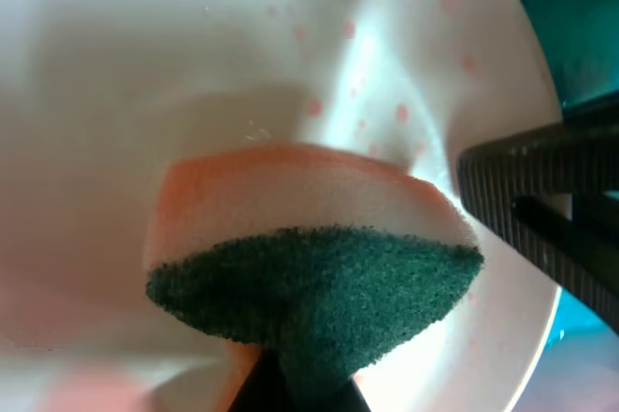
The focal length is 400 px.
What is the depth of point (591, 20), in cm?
8.5
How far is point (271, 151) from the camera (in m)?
0.076
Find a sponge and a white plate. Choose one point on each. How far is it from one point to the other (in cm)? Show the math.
Sponge: at (309, 280), depth ~ 6.3 cm
White plate: at (54, 145), depth ~ 7.0 cm
Gap across the image ~ 5.1 cm
Depth gap = 7.0 - 6.3 = 0.7 cm
Straight-line distance = sqrt(gap across the image**2 + depth gap**2) = sqrt(5.1**2 + 0.7**2) = 5.1 cm
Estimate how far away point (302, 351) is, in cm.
6.7
